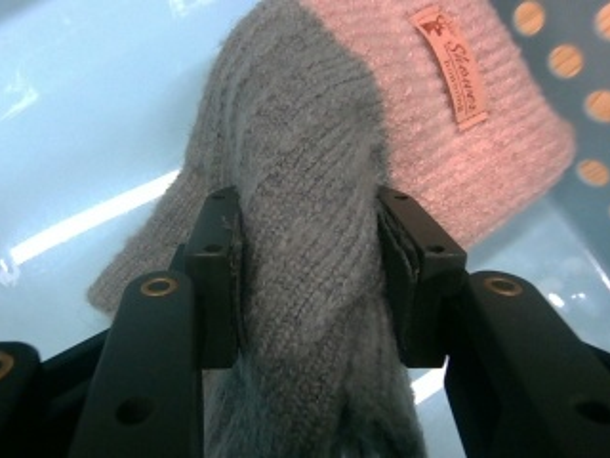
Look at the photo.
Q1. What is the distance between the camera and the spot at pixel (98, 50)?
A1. 14.5 centimeters.

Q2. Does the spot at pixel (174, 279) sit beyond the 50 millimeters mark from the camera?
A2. Yes.

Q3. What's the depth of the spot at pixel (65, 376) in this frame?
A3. 6.3 centimeters.

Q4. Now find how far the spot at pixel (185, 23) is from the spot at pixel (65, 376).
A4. 13.2 centimeters.

